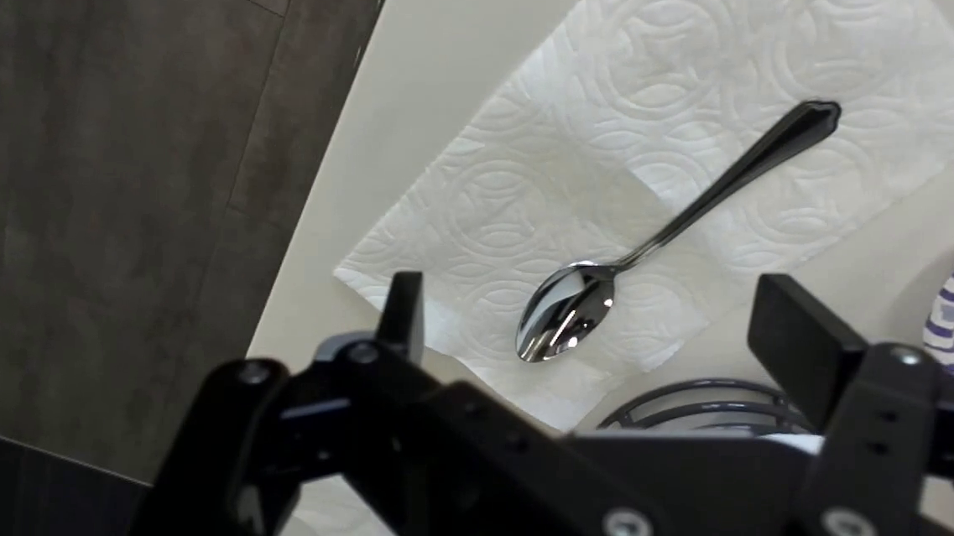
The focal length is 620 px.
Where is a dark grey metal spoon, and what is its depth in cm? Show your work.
Location: (569, 312)
Edge pixels: (517, 349), (817, 100)
Span in the image = sqrt((817 - 517)^2 + (349 - 100)^2) = 390 px
True span: about 18.9 cm
Depth = focal length * true span / span in the image = 620 * 18.9 / 390 = 30.0 cm
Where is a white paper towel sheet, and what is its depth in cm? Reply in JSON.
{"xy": [508, 194], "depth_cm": 30.1}
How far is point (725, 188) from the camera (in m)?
0.29
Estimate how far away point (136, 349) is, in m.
1.59
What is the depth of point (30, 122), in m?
1.26
